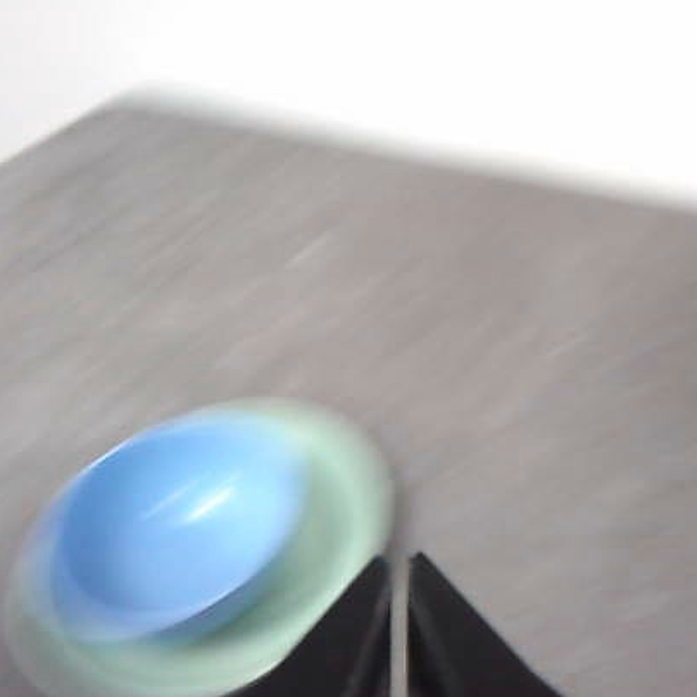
Tell me how wide the blue bowl at (168, 533) is. (in metres)
=> 0.155 m
Give the depth of the blue bowl at (168, 533) relative to the camera. (in metres)
=> 0.476 m
